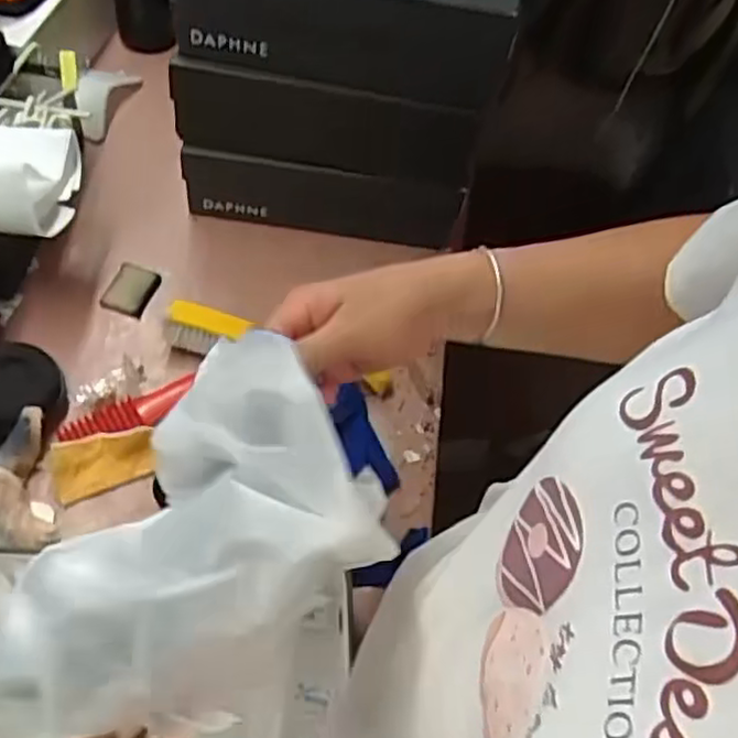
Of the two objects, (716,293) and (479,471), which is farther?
(479,471)

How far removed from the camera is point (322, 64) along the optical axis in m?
0.709

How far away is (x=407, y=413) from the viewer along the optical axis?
2.463ft

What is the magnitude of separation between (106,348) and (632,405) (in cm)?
56.3

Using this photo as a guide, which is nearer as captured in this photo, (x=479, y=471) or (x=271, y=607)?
(x=271, y=607)

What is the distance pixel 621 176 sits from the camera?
56.97 inches

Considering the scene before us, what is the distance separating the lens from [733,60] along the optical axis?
1.106 m

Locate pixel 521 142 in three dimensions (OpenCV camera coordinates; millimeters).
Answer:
(240, -364, 1280)

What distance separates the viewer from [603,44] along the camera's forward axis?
3.833 ft

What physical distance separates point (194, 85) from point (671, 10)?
2.359 feet

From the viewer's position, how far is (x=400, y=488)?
0.702 meters

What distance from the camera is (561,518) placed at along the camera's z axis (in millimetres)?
301

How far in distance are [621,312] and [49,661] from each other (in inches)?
14.49

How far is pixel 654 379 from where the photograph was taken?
302 millimetres

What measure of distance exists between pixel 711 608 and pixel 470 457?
113.4 cm

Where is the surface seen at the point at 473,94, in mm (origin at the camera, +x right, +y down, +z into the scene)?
(95, -260, 748)

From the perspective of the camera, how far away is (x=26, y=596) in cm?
34.5

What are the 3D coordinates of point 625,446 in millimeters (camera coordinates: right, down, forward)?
(94, 30, 291)

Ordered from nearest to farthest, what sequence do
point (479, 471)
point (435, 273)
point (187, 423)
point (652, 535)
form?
point (652, 535) → point (187, 423) → point (435, 273) → point (479, 471)

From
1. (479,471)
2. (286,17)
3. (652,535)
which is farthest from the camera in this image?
(479,471)

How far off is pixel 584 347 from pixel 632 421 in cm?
19.1

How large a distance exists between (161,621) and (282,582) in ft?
0.194
